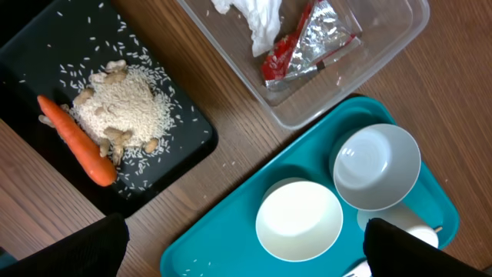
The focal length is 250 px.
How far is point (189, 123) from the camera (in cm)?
34.1
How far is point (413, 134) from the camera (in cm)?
37.1
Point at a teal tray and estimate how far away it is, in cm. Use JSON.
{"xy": [217, 250], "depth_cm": 38.8}
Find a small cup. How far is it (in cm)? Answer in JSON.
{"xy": [300, 218], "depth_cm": 37.9}
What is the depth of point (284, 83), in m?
0.318
